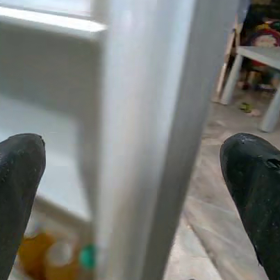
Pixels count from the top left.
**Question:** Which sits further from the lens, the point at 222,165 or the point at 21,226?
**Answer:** The farther one is the point at 222,165.

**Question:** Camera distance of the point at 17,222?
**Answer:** Estimated at 7.5 cm.

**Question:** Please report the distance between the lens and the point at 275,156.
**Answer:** 8.1 cm, roughly.

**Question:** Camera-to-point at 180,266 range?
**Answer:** Roughly 99.3 cm from the viewpoint.

